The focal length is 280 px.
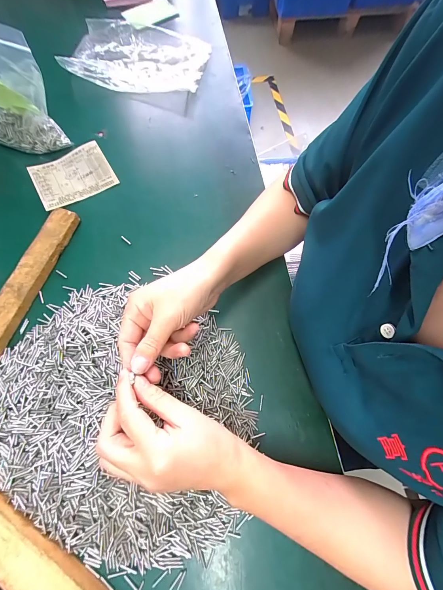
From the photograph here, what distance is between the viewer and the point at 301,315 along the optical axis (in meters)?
0.279

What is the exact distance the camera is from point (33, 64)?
328 mm

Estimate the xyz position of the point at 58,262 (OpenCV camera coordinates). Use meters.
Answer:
(-0.217, -0.043, 0.375)

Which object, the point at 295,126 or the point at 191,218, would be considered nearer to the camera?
the point at 191,218

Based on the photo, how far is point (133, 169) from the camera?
0.428 metres

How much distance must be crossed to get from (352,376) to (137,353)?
0.185m

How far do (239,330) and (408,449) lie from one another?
0.200m

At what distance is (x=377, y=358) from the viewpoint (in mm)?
201

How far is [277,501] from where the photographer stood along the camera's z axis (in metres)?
0.225

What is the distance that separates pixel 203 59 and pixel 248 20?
1.743 m

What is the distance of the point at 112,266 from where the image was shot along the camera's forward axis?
0.373 m

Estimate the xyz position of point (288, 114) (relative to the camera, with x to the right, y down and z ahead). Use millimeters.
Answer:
(369, -994, 1542)

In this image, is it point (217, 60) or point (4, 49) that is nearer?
point (4, 49)

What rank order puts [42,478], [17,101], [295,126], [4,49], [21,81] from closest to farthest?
[42,478], [4,49], [21,81], [17,101], [295,126]

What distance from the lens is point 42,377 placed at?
0.310 meters

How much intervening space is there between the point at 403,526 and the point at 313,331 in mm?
174

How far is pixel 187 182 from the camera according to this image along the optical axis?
41.8cm

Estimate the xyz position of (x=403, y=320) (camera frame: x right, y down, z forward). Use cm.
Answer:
(12.0, 1.7, 18.0)

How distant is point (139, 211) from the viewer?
1.319 feet

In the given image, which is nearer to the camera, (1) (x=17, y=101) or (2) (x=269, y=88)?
(1) (x=17, y=101)

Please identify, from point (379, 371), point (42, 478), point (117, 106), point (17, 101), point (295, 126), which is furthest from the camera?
point (295, 126)

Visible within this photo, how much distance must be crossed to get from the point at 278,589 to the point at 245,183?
1.575 feet

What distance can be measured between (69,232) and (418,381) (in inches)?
16.38
